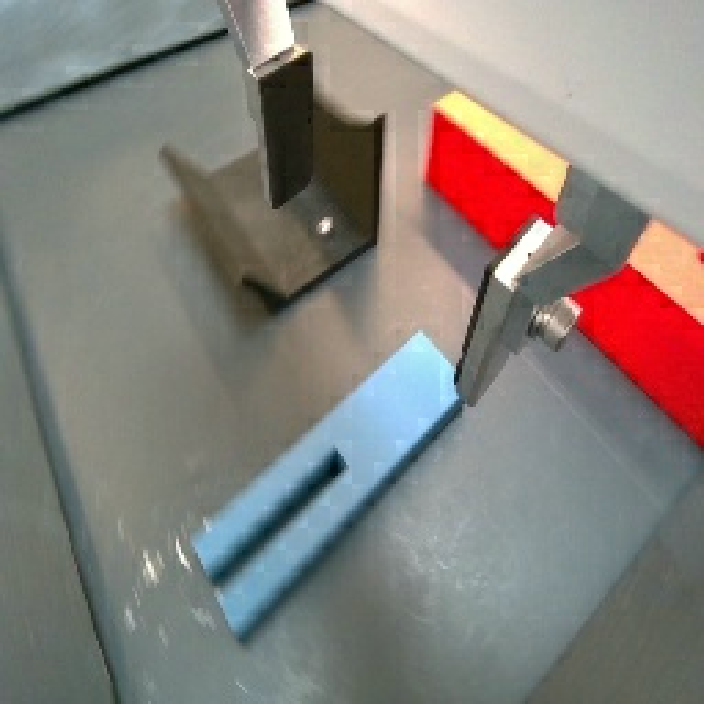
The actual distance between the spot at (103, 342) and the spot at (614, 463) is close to 0.31 m.
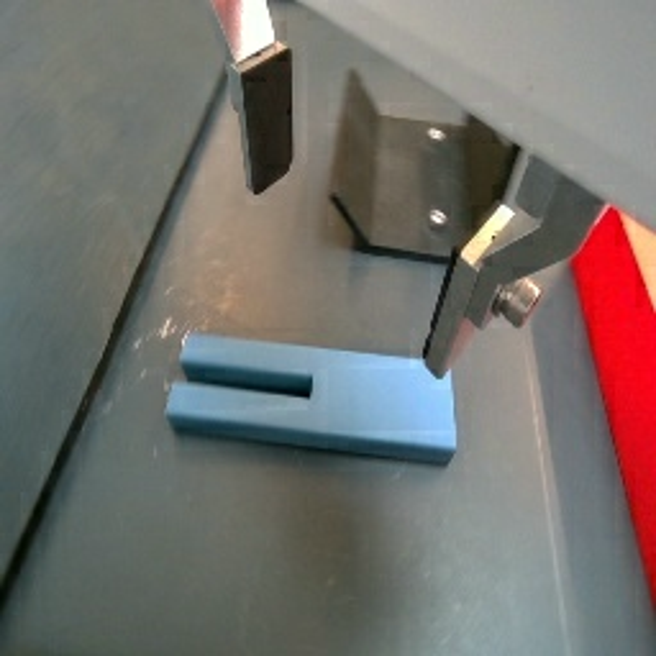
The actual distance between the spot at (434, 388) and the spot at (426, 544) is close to 0.06 m.
